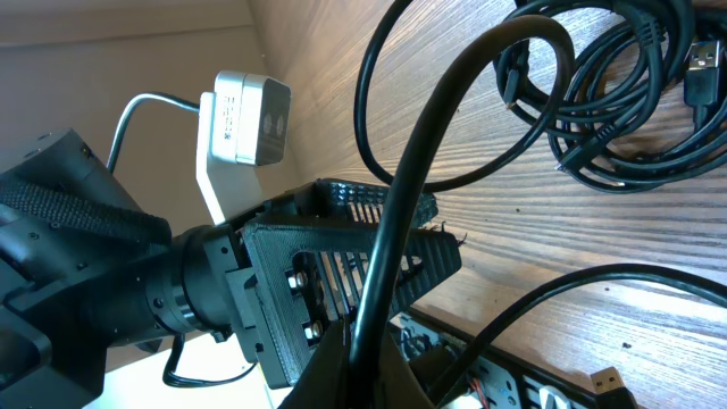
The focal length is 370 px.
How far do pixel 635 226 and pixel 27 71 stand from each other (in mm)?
984

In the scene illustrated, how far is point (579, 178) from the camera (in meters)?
0.245

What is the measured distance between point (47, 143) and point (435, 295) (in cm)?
44.6

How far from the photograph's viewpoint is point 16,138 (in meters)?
0.698

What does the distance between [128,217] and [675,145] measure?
0.289 metres

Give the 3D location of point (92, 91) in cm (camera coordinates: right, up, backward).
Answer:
(-54.9, 23.1, -74.9)

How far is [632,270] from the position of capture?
9.82 inches

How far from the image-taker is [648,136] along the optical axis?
0.217 m

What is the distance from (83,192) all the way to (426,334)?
43.6 cm

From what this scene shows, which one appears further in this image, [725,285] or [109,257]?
[725,285]

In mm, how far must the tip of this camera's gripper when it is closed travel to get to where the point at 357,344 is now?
26

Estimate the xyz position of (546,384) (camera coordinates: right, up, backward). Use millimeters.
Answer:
(173, -167, -338)

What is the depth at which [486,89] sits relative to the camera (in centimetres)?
31.5

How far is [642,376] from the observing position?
0.880ft

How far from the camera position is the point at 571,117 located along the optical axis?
9.02 inches

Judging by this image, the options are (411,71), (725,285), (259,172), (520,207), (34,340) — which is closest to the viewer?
(34,340)

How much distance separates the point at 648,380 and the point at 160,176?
85.8 cm

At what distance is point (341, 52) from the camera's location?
0.529 meters

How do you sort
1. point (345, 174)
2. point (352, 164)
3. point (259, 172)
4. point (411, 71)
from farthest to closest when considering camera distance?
point (259, 172) > point (345, 174) > point (352, 164) > point (411, 71)

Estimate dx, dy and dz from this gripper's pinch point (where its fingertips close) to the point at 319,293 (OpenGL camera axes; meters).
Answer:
(-0.015, 0.000, -0.050)

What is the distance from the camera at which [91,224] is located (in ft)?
0.553

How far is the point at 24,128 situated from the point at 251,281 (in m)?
0.841

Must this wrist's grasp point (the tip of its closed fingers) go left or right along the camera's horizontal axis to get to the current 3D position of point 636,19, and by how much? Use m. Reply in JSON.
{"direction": "right", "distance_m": 0.139}

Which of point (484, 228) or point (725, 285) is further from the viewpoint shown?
point (484, 228)

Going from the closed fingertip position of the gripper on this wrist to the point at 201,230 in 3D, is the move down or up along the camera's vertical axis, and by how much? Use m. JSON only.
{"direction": "up", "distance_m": 0.021}

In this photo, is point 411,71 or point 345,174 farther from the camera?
point 345,174

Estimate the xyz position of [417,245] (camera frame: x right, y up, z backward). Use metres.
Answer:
(0.022, -0.016, -0.140)
